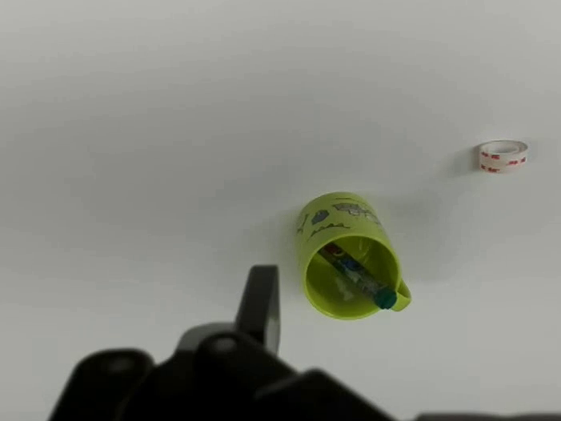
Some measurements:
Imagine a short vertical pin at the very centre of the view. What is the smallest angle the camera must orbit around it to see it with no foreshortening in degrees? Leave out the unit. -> 66
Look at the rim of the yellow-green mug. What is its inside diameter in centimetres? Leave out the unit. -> 8
